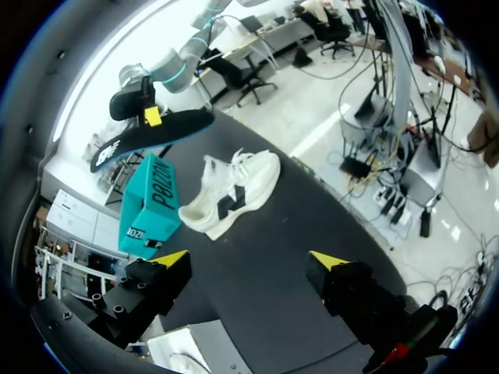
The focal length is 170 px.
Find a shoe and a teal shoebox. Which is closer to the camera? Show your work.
Shoe: pixel (236, 187), depth: about 37.6 cm
Teal shoebox: pixel (150, 220), depth: about 46.4 cm
Comparison: 37.6 < 46.4
Answer: shoe
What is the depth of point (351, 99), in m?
1.292
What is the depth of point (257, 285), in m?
0.319
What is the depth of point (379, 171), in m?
0.776
